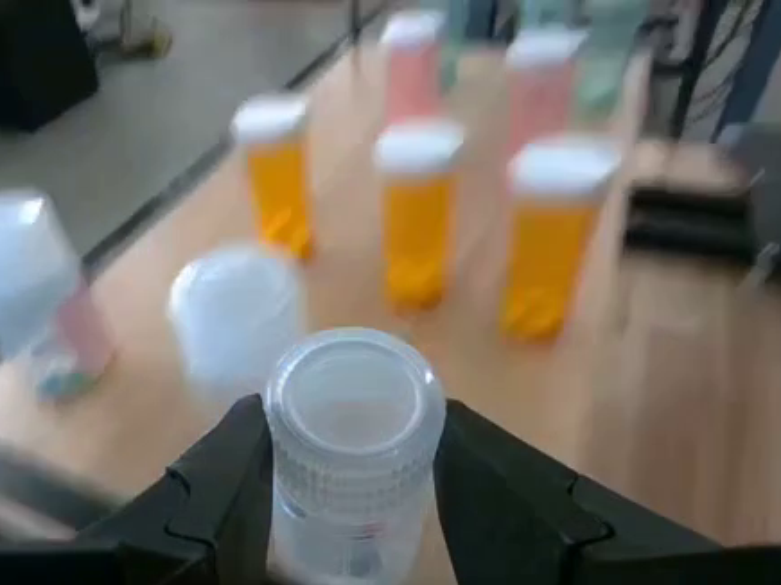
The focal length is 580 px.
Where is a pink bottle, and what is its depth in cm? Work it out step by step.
Position in the image: (410, 34)
Endpoints: (388, 67), (437, 67)
Size in the image = 437 - 388 = 49 px
True size ≈ 2.3 cm
Depth = focal length × true size / size in the image = 580 × 2.3 / 49 = 27.2 cm
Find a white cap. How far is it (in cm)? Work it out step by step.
Position in the image: (419, 144)
Endpoints: (376, 147), (460, 147)
Size in the image = 460 - 376 = 84 px
True size ≈ 2.6 cm
Depth = focal length × true size / size in the image = 580 × 2.6 / 84 = 18.0 cm
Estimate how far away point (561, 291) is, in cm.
19.1
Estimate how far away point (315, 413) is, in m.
0.10
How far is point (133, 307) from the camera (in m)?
0.24
